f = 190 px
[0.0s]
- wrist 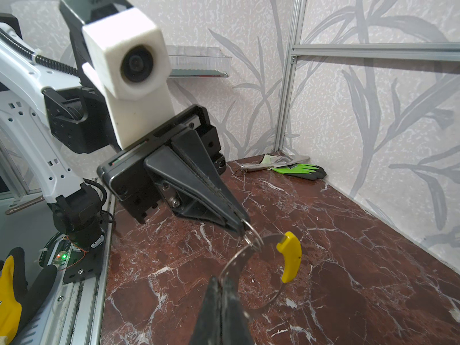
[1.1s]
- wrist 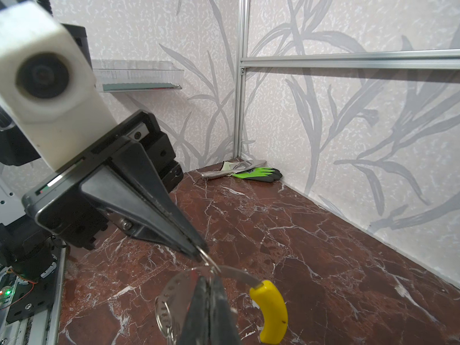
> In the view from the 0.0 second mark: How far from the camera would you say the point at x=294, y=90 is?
~0.834 m
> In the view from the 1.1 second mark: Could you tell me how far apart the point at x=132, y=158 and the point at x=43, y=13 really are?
~0.072 m
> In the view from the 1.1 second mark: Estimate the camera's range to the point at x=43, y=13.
~0.063 m
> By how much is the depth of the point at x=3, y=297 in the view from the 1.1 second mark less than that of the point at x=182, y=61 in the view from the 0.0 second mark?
0.268 m
